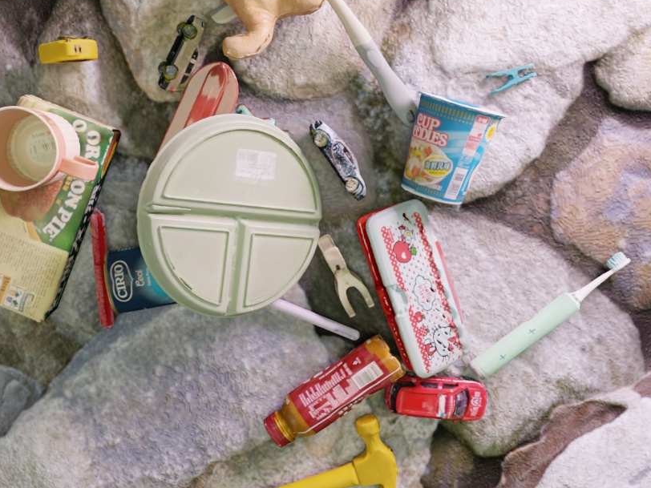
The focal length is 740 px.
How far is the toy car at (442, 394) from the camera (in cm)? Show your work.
Edges: (385, 394), (487, 401)
Real size across the line of sight ≈ 12.2 cm
Size in pixels = √((487 - 385)² + (401 - 394)²) = 102 px
Distance from the camera = focal length · real size / size in pixels = 740 · 12.2 / 102 = 88.5 cm
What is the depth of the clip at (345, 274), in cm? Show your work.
Edges: (318, 241), (355, 314)
Real size across the line of sight ≈ 9.7 cm
Size in pixels = √((355 - 318)² + (314 - 241)²) = 82 px
Distance from the camera = focal length · real size / size in pixels = 740 · 9.7 / 82 = 87.5 cm
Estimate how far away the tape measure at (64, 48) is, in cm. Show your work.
Edges: (37, 52), (98, 47)
Real size across the line of sight ≈ 6.8 cm
Size in pixels = √((98 - 37)² + (52 - 47)²) = 61 px
Distance from the camera = focal length · real size / size in pixels = 740 · 6.8 / 61 = 82.5 cm
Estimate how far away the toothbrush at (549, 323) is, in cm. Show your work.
Edges: (475, 373), (628, 258)
Real size across the line of sight ≈ 22.7 cm
Size in pixels = √((628 - 475)² + (373 - 258)²) = 191 px
Distance from the camera = focal length · real size / size in pixels = 740 · 22.7 / 191 = 87.9 cm
